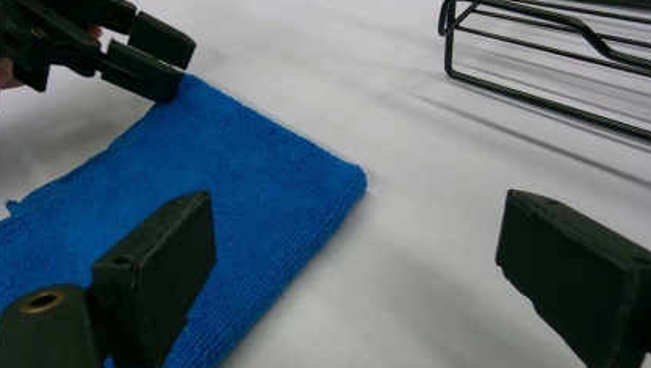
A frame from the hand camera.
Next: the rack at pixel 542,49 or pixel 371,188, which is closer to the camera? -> Pixel 371,188
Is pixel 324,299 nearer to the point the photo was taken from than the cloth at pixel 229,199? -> Yes
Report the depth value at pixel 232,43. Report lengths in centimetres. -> 29.0 centimetres
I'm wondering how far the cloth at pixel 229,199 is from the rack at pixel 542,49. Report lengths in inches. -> 8.1 inches
